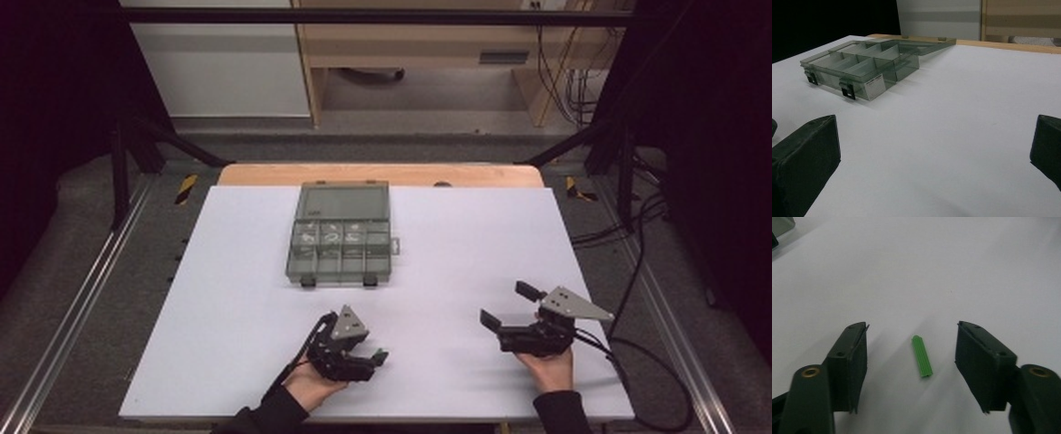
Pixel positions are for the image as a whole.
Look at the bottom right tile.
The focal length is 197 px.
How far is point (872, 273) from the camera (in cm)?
14.8
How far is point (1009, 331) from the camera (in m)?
0.137
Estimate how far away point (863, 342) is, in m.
0.090
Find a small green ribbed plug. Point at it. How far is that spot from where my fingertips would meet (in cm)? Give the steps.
Where the fingertips would meet: at (908, 338), depth ~ 11.4 cm
Small green ribbed plug: at (922, 356), depth ~ 11.9 cm
Ahead = object depth - fingertip depth = 11.9 - 11.4 = 0.5 cm
Right of the fingertips ~ 0.9 cm
Down from the fingertips ~ 1.1 cm
Total distance = sqrt(ahead**2 + right**2 + down**2) = sqrt(0.5**2 + 0.9**2 + 1.1**2) = 1.5 cm
